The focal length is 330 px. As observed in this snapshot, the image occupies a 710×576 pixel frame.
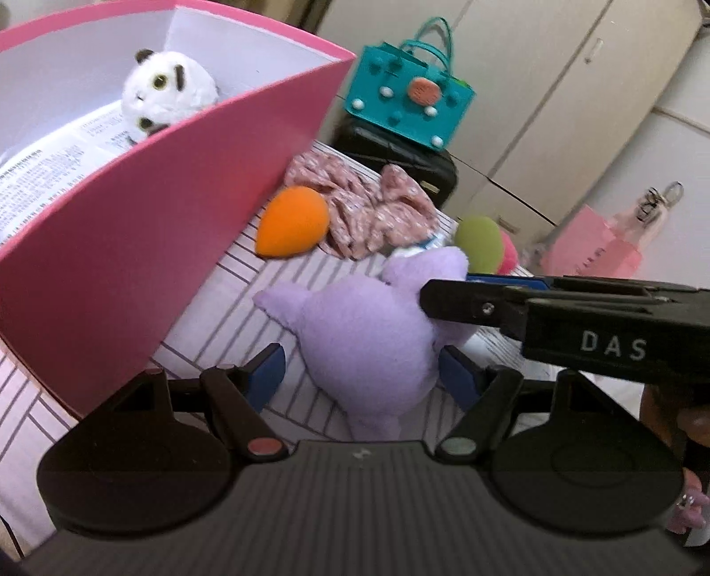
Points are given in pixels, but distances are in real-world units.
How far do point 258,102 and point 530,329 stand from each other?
12.7 centimetres

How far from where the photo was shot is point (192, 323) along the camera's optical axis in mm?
153

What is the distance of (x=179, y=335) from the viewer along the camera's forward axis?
145 mm

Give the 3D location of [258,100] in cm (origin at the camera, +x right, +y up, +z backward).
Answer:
(-3.9, 6.6, -11.1)

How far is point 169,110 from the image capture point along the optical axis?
18.6 centimetres

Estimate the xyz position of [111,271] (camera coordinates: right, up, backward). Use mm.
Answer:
(-66, 0, -71)

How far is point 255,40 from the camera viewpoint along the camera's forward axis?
0.765 feet

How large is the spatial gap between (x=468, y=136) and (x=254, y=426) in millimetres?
1066

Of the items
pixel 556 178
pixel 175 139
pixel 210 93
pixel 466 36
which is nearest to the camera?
pixel 175 139

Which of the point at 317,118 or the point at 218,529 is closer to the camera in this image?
the point at 218,529

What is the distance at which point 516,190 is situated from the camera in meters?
1.038

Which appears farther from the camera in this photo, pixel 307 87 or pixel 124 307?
pixel 307 87

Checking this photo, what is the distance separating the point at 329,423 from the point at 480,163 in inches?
41.10

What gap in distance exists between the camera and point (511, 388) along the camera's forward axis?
0.280 ft

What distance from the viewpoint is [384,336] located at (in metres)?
0.144

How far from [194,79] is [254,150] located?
12.6 centimetres

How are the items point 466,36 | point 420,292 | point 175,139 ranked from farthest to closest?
1. point 466,36
2. point 420,292
3. point 175,139

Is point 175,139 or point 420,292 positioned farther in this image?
point 420,292

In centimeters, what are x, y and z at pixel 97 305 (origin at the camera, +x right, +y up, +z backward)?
(-7.1, -0.9, -6.9)

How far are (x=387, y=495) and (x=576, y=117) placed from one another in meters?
1.163

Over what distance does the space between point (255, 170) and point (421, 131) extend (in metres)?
0.751

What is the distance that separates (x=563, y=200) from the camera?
1.014 metres

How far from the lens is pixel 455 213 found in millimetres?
1150
